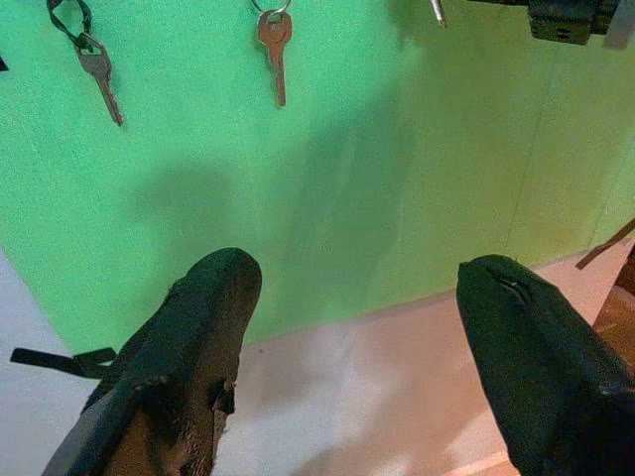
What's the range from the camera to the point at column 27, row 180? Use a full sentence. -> The point at column 27, row 180 lies at roughly 0.219 metres from the camera.
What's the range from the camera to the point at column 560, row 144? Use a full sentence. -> The point at column 560, row 144 lies at roughly 0.336 metres from the camera.
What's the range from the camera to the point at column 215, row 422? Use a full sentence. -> The point at column 215, row 422 lies at roughly 0.075 metres from the camera.
